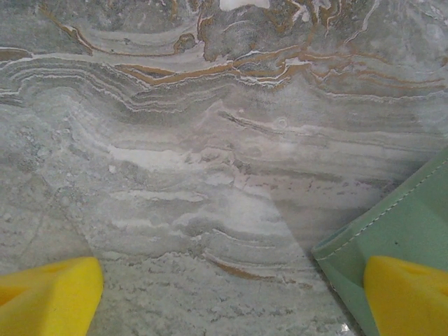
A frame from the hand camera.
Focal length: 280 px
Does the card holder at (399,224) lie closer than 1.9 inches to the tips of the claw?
No.

